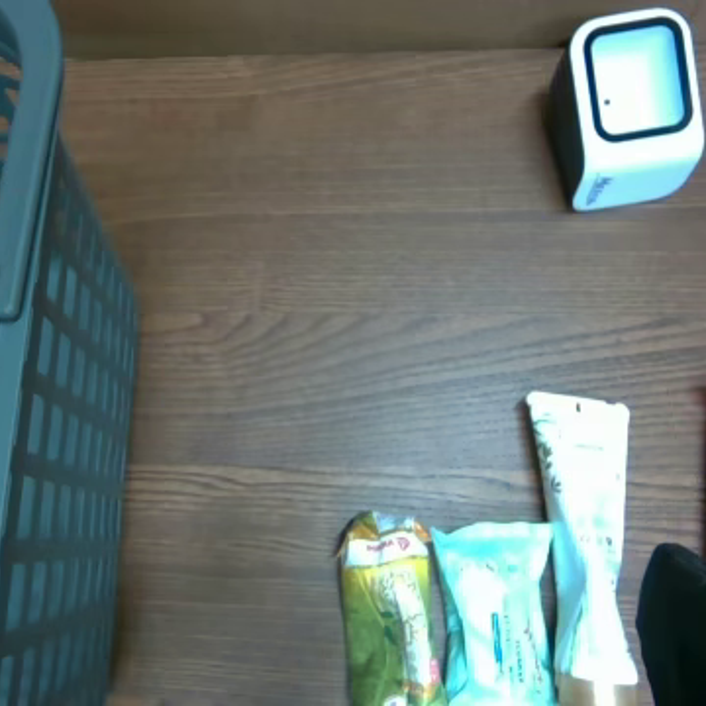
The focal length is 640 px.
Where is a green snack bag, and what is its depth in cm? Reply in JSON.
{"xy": [383, 552], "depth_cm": 42.0}
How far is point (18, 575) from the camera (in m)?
0.264
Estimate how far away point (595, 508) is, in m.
0.422
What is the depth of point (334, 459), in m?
0.480
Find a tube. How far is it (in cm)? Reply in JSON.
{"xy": [579, 424], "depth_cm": 45.3}
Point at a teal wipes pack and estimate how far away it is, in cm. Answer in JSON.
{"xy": [493, 555], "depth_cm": 42.8}
